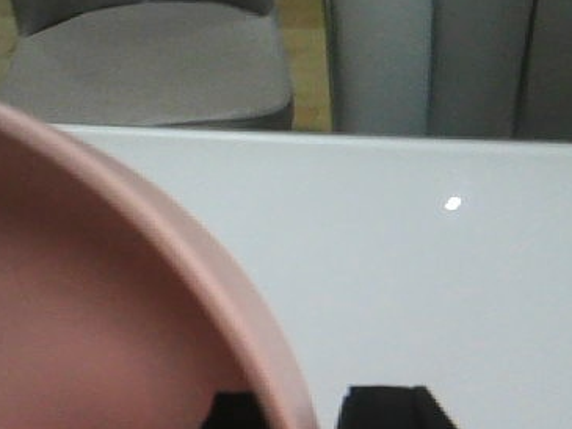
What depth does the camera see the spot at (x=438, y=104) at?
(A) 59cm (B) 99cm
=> B
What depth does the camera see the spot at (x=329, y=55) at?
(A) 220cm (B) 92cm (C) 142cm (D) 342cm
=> B
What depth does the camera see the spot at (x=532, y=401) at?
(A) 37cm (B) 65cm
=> A
